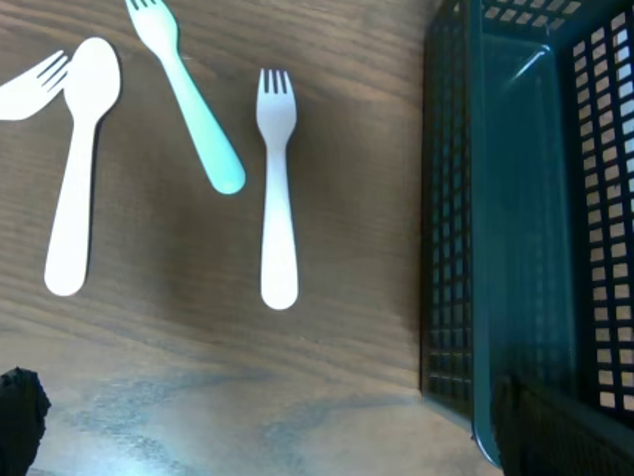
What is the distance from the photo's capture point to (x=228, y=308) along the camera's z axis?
0.923 ft

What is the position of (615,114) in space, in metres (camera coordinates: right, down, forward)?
(0.183, -0.077, 0.316)

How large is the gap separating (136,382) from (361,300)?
0.461 ft

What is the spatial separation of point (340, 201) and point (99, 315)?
16.2cm

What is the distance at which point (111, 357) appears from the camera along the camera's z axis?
0.261 meters

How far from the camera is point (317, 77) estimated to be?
1.076ft

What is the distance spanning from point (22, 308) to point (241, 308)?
4.90 inches

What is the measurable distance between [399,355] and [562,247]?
0.446ft

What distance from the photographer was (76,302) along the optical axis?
262 millimetres

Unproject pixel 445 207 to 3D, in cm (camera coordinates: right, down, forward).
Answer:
(7.2, -1.7, 28.2)

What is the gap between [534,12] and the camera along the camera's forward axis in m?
0.341

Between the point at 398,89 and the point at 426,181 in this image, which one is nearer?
the point at 426,181

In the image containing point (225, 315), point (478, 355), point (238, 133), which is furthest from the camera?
point (238, 133)

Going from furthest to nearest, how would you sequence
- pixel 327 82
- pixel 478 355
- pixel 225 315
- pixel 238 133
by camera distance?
pixel 327 82 → pixel 238 133 → pixel 225 315 → pixel 478 355

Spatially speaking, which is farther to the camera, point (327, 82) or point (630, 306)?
point (327, 82)

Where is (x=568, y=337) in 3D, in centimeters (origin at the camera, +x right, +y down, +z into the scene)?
(15.8, 6.3, 32.5)

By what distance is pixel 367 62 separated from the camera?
34.0 cm

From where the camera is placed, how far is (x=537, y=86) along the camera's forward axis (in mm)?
364

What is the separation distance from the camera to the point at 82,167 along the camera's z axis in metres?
0.278

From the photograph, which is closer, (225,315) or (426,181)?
(225,315)

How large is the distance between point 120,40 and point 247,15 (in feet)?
0.291

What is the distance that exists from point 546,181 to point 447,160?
0.338 ft

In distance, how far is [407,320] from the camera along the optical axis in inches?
12.02
